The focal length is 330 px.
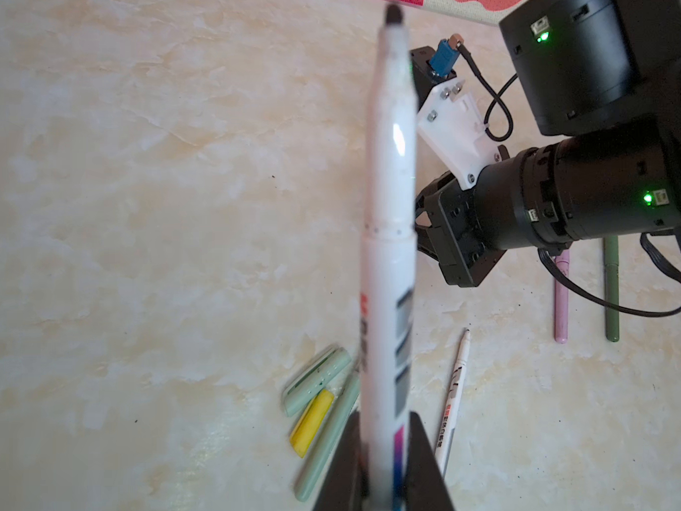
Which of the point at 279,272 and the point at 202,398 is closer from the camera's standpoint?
the point at 202,398

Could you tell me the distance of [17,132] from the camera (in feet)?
0.978

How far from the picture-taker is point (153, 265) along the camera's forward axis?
0.278 m

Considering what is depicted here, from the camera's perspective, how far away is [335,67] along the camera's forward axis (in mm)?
382

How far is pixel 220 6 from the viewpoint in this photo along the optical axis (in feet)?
1.258

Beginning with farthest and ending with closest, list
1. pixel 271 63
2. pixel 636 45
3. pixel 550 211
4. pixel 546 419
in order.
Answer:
1. pixel 271 63
2. pixel 546 419
3. pixel 550 211
4. pixel 636 45

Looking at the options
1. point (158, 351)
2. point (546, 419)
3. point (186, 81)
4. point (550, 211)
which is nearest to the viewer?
point (550, 211)

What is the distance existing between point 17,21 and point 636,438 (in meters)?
0.675

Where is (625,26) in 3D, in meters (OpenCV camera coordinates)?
(0.112, -0.084, 0.113)

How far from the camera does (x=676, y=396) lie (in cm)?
30.5

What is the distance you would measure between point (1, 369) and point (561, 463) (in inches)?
16.24

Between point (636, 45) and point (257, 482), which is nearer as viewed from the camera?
point (636, 45)

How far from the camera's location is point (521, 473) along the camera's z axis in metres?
0.262

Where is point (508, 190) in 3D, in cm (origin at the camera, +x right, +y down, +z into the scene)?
(10.2, -3.7, 18.8)

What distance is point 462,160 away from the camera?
21.2cm

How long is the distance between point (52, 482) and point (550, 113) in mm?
337

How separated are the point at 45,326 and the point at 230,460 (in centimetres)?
15.0

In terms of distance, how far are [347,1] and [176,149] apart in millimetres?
296

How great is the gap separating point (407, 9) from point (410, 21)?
0.081ft

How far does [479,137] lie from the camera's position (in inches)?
8.73

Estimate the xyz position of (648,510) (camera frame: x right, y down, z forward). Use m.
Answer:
(0.266, 0.206, 0.266)

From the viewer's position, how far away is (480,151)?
8.66 inches

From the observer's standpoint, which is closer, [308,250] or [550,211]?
[550,211]
